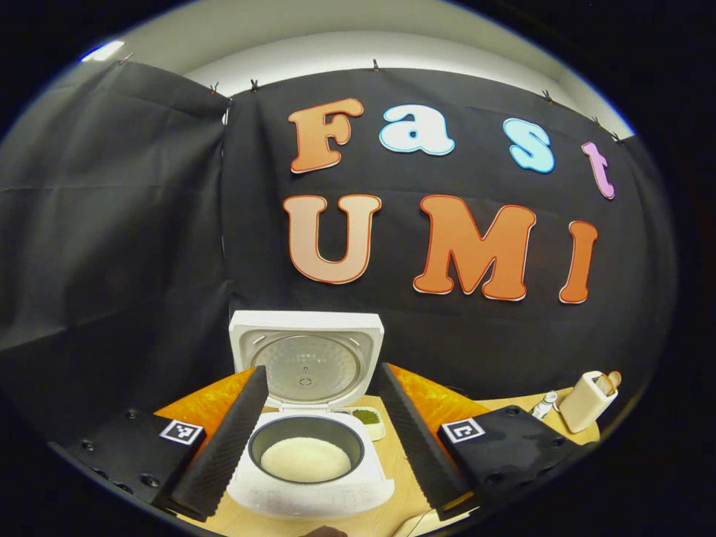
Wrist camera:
Question: Find the real distance, not the image one, between the rice cooker seen at 309,447 and the spot at pixel 233,271. Report lengths in centimeters.
Answer: 80.0 cm

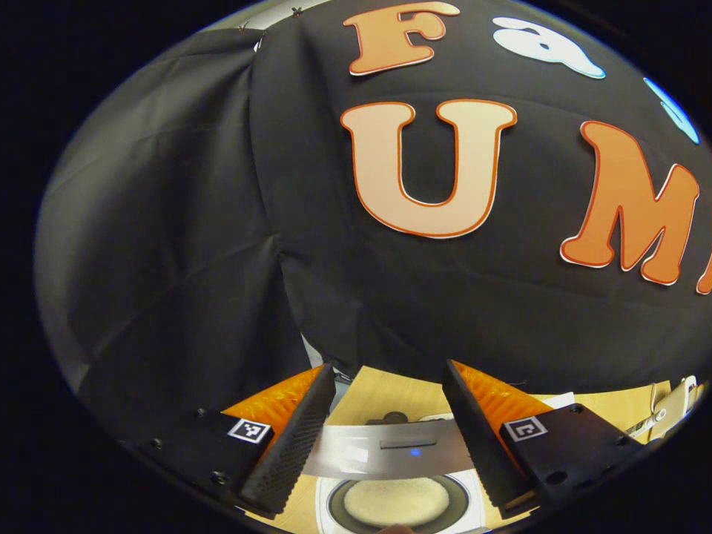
Question: Find the real distance, not the image one, between the spot at pixel 209,222 and the spot at pixel 548,133. Report lengths in centimeters.
Answer: 74.0 cm

